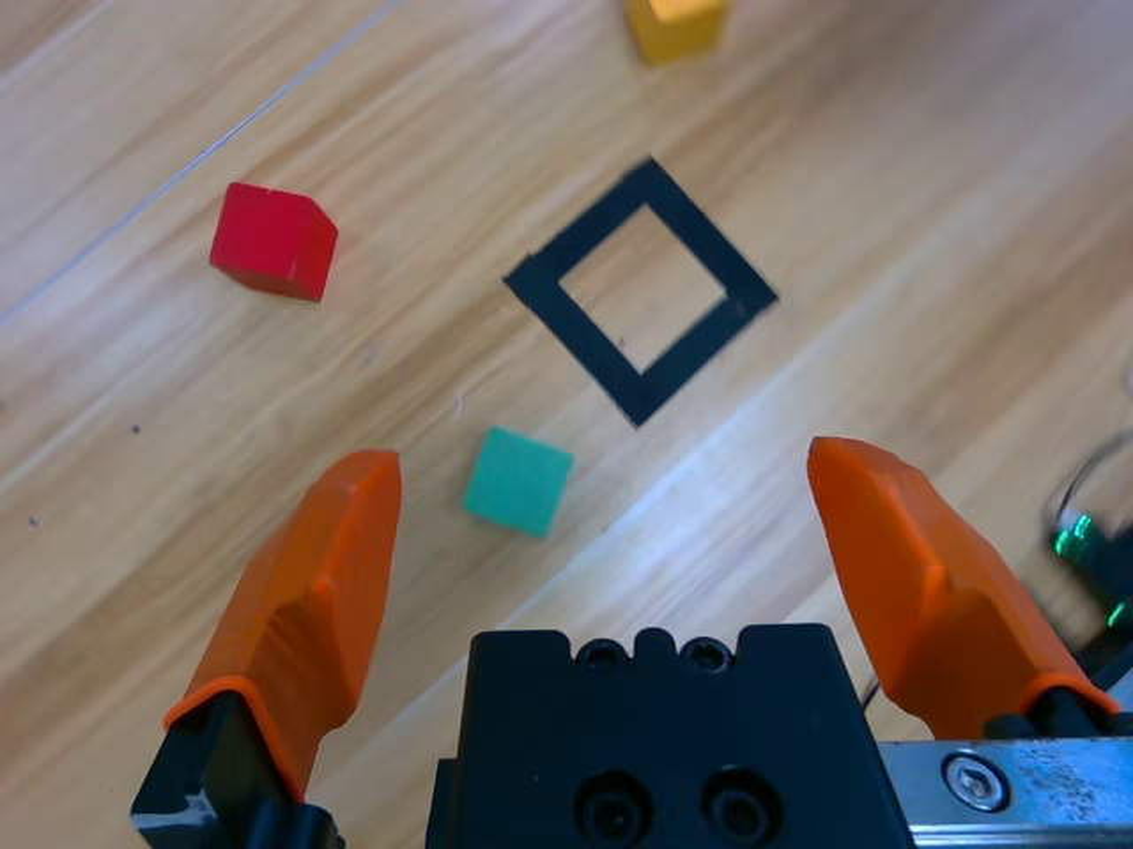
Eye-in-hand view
> How far would I have to move to get from the small matte red cube at (273, 243) to the green cube at (521, 473) in a straight line? A rough figure will do.
About 15 cm.
> Let's figure out how wide the green cube at (521, 473) is. A rough figure will do.
About 4 cm.
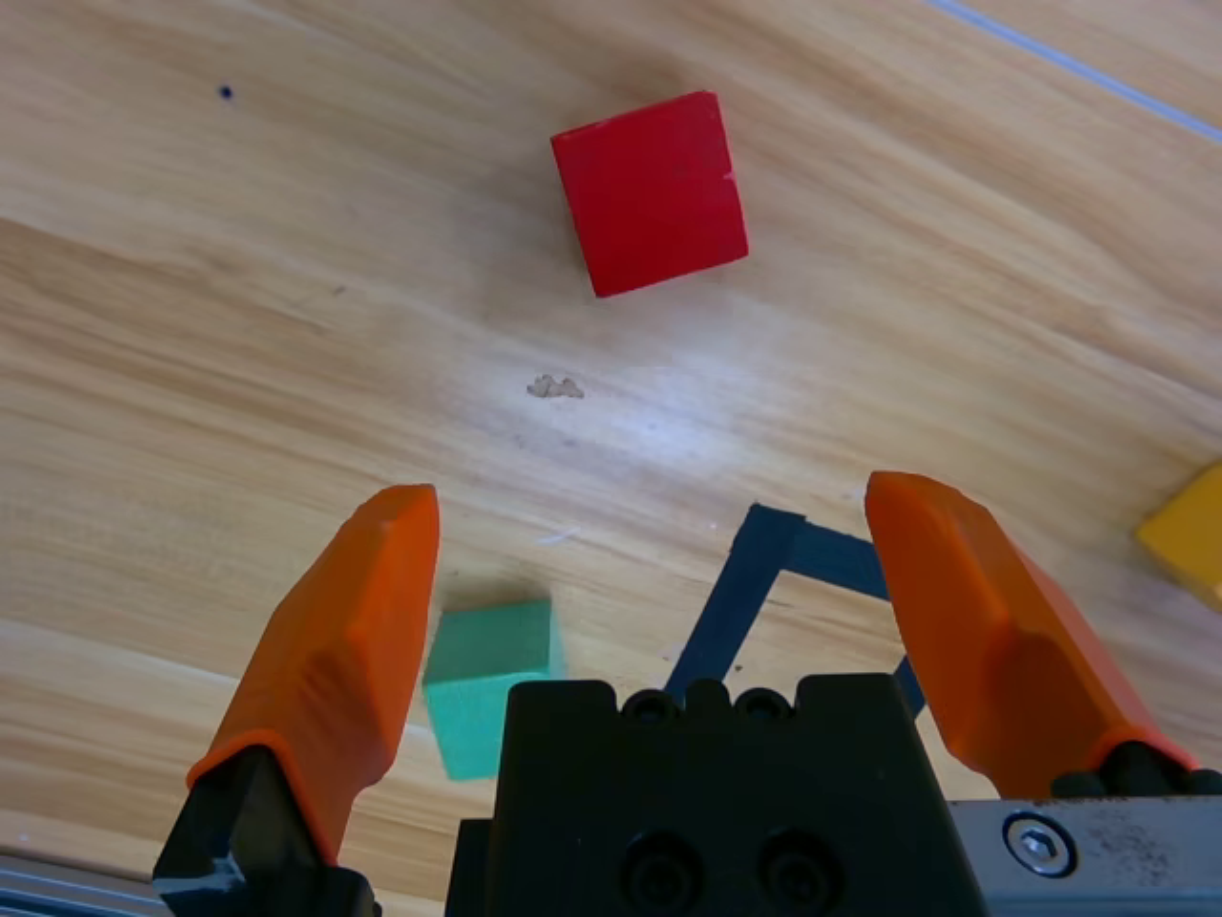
> How far would I have to move to get from the yellow cube at (1180, 533) to the small matte red cube at (646, 172) in a straight line? A rough figure will do.
About 22 cm.
> Let's figure out how wide the small matte red cube at (646, 172) is. A rough figure will do.
About 4 cm.
